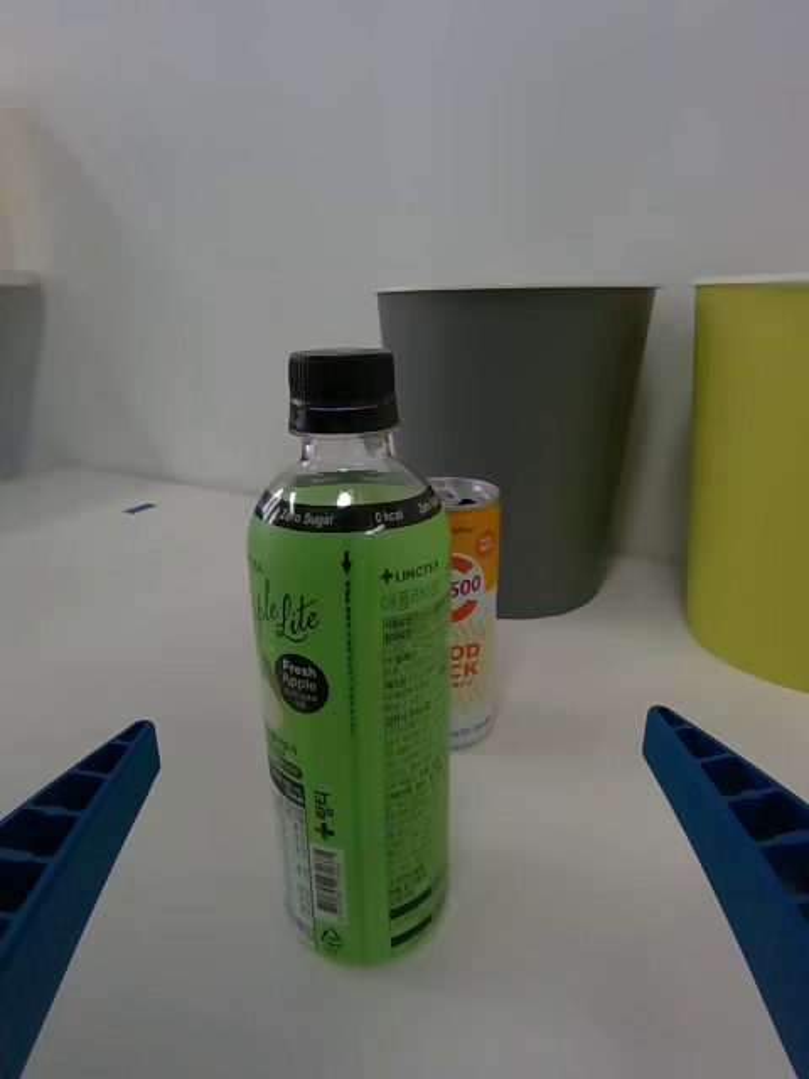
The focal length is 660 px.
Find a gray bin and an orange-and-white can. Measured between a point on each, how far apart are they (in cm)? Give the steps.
Gray bin: at (516, 439), depth ≈ 42.7 cm
Orange-and-white can: at (464, 607), depth ≈ 31.5 cm
Gap across the image ≈ 10.7 cm
Depth gap = 42.7 - 31.5 = 11.2 cm
Straight-line distance = sqrt(gap across the image^2 + depth gap^2) = sqrt(10.7^2 + 11.2^2) = 15.5 cm
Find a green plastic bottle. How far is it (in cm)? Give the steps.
Position in the image: (353, 675)
Edge pixels: (260, 662), (449, 650)
Apparent span = sqrt((449 - 260)^2 + (662 - 650)^2) = 189 px
True span ≈ 5.8 cm
Depth = focal length * true span / apparent span = 660 * 5.8 / 189 = 20.3 cm
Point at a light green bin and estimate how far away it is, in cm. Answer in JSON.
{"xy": [754, 472], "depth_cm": 36.4}
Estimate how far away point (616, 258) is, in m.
0.51
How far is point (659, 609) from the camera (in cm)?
49.2
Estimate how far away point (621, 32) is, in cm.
46.2
